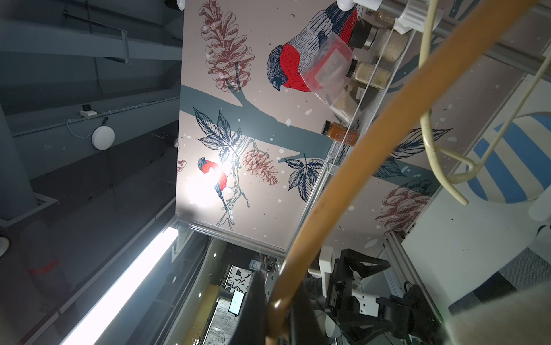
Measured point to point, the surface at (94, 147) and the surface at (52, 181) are 71.2cm apart.
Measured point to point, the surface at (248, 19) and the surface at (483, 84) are 70.9cm apart.
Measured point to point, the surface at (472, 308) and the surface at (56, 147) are 258.1cm apart.
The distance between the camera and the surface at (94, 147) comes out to 190.2cm.
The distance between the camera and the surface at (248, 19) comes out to 57.4cm.
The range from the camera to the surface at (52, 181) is 207.0cm.
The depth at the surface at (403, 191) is 72.9cm.
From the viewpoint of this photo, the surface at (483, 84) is 55.9cm away.
